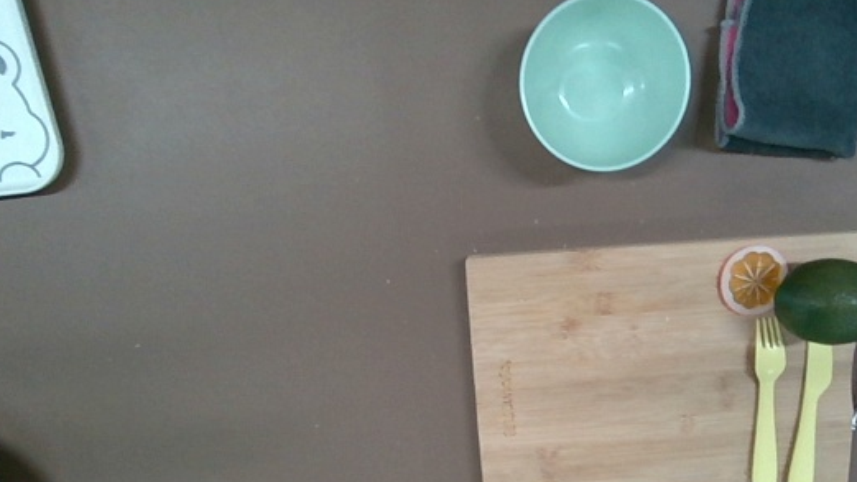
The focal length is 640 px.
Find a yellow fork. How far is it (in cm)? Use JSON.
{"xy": [768, 331], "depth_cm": 52.5}
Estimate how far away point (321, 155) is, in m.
0.498
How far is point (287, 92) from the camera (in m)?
0.486
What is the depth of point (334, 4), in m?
0.473
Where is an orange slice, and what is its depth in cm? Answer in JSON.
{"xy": [754, 273], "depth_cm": 51.4}
